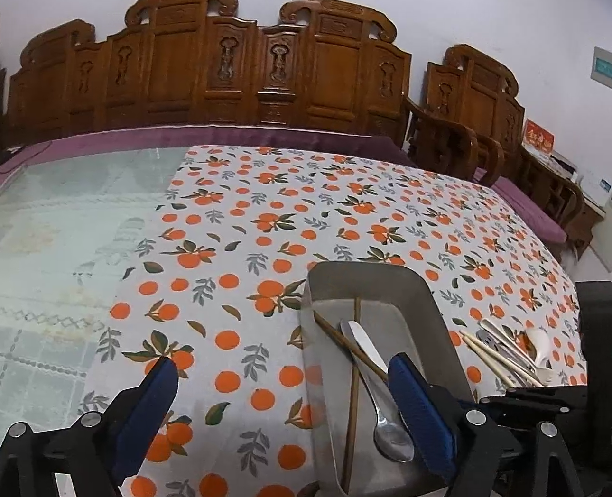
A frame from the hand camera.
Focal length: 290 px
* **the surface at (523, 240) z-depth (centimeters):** 54
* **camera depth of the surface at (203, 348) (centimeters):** 23
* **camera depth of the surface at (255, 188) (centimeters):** 47
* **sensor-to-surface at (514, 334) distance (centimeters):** 31
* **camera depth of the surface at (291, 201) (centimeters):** 45
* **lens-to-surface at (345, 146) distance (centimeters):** 107
